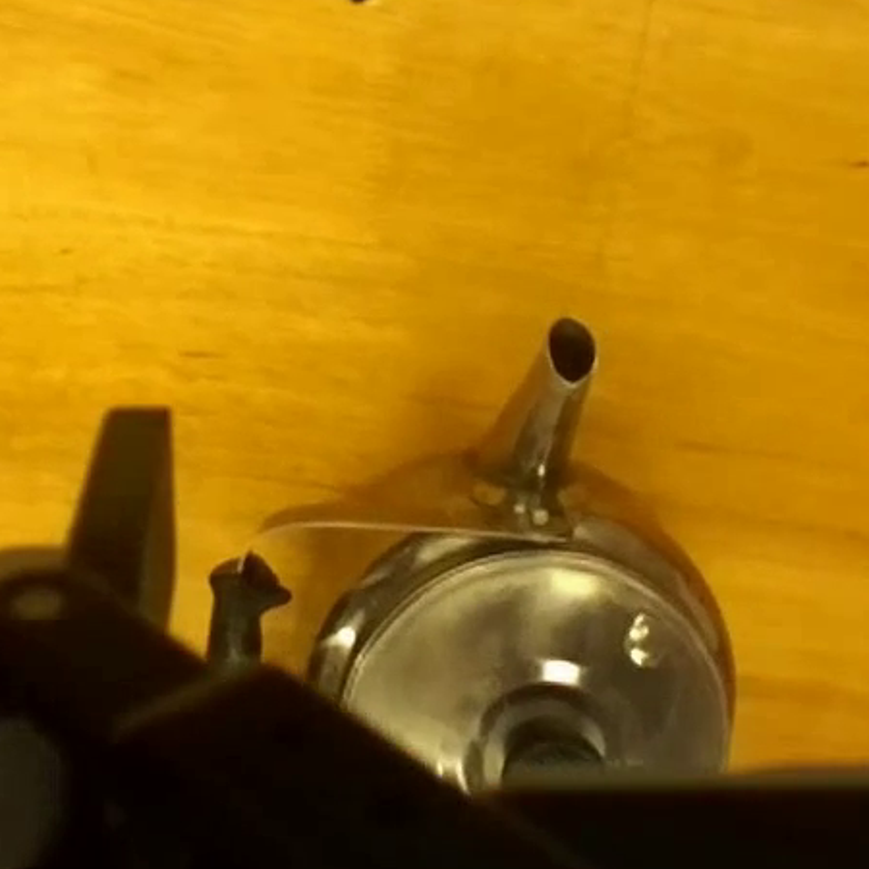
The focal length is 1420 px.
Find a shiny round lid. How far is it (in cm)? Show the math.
Pixel: (530, 669)
Edges: (327, 677), (720, 656)
Apparent size = √((720 − 327)² + (677 − 656)²) = 394 px
Physical size ≈ 9.5 cm
Depth = focal length × physical size ÷ apparent size = 1420 × 9.5 ÷ 394 = 34.2 cm
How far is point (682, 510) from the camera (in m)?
0.419
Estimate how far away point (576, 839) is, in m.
0.088
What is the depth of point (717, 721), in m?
0.343
